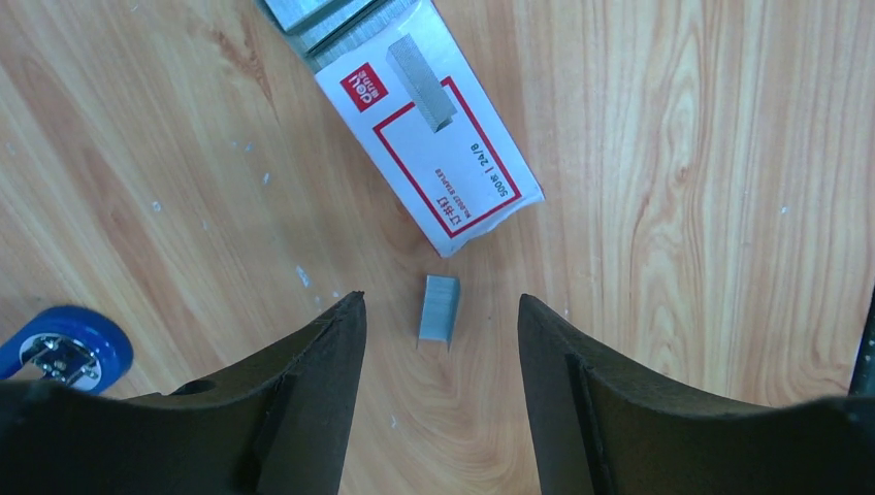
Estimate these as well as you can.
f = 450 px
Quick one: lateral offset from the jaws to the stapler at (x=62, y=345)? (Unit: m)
0.140 m to the left
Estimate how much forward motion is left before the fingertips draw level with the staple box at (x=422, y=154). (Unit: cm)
About 2.6 cm
